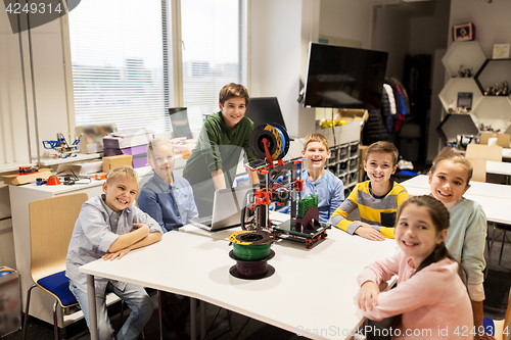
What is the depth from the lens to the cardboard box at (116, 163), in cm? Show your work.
Edges: (102, 165), (132, 161)
True size across the line of sight ~ 22.7 cm
Size in pixels = sqrt((132 - 102)**2 + (165 - 161)**2) = 30 px
Focal length ~ 400 px
Distance = focal length * true size / size in pixels = 400 * 22.7 / 30 = 302.7 cm
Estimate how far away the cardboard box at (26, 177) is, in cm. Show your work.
Edges: (4, 181), (51, 172)
True size across the line of sight ~ 31.0 cm
Size in pixels = sqrt((51 - 4)**2 + (181 - 172)**2) = 48 px
Distance = focal length * true size / size in pixels = 400 * 31.0 / 48 = 258.3 cm
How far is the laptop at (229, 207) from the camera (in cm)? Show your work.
Edges: (191, 223), (259, 184)
True size across the line of sight ~ 40.3 cm
Size in pixels = sqrt((259 - 191)**2 + (223 - 184)**2) = 78 px
Distance = focal length * true size / size in pixels = 400 * 40.3 / 78 = 206.7 cm
